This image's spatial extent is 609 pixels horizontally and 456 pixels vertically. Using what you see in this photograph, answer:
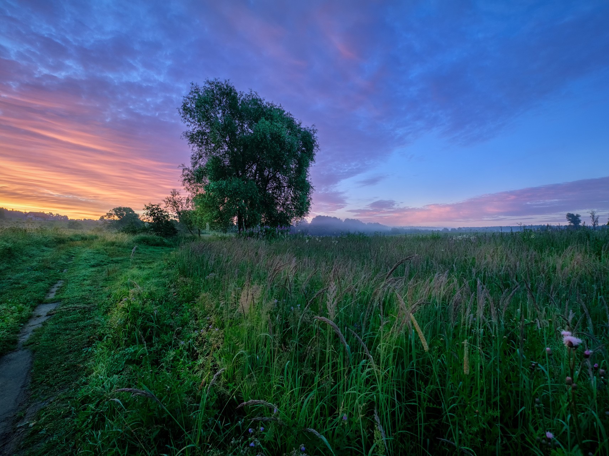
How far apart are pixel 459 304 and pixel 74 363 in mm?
5634

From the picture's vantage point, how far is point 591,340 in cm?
259

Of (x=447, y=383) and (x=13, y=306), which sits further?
(x=13, y=306)

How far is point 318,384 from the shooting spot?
8.92 feet

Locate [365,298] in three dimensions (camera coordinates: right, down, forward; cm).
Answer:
(98, 113, 415)

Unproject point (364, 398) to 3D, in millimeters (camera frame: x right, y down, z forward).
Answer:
(534, 1503, 2292)

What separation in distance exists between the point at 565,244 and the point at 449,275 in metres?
5.84

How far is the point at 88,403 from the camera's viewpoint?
3.21m

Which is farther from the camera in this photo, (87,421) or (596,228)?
(596,228)

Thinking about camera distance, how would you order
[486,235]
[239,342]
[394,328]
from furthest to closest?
[486,235], [239,342], [394,328]

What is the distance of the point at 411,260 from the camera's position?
6599 mm

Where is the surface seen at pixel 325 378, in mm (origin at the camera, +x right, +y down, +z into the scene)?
(208, 1473, 2568)

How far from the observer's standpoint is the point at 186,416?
2602mm

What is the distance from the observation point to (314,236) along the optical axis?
58.5 ft

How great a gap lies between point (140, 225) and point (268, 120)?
21.8 metres

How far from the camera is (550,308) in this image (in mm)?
3029

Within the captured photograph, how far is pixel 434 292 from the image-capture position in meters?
3.57

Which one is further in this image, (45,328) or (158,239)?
(158,239)

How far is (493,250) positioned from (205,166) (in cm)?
2275

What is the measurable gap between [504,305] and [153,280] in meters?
8.99

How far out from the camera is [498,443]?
5.71ft

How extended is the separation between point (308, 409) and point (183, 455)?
1.10 metres

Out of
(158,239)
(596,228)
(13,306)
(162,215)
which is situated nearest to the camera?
(13,306)
